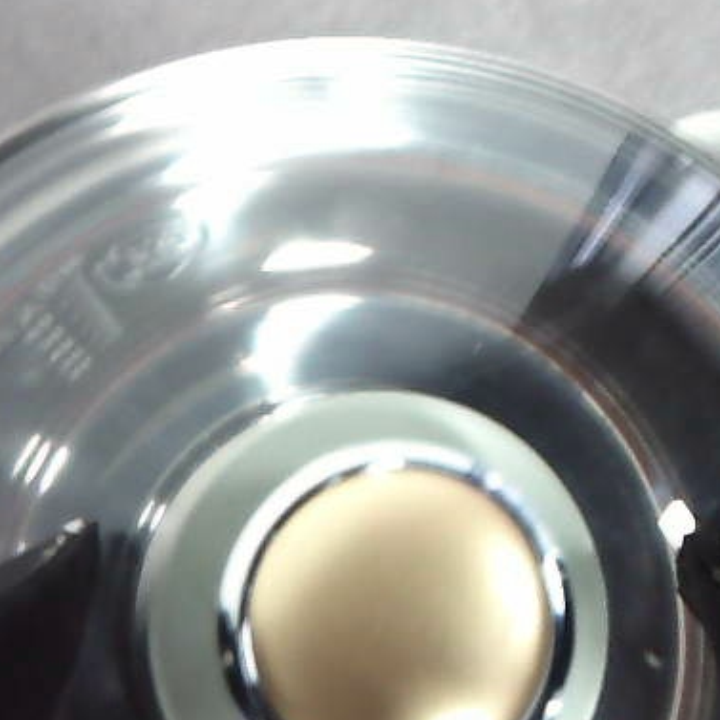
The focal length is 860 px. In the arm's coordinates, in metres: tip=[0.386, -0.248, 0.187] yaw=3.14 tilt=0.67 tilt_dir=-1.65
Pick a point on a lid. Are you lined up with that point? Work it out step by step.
Lid: at (272, 287)
Where the gripper would land if it went straight down: (393, 548)
Gap right in the picture ≈ -0.025 m
Gap up in the picture ≈ 0.064 m
Picture right, in the arm's axes = (cos(yaw), sin(yaw)) = (cos(3.14), sin(3.14)) = (-1.000, 0.002)
Picture up, in the arm's axes = (-sin(yaw), cos(yaw)) = (-0.002, -1.000)
Move = gap right * picture right + gap up * picture up = -0.025 * (-1.000, 0.002) + 0.064 * (-0.002, -1.000) = (0.025, -0.064) m
New position = tip + move = (0.386, -0.248) + (0.025, -0.064) = (0.411, -0.312) m
Distance to move = sqrt(0.025^2 + (-0.064)^2) = 0.069 m
Lined up (within 0.02 m)? 0.069 >= 0.02, so no
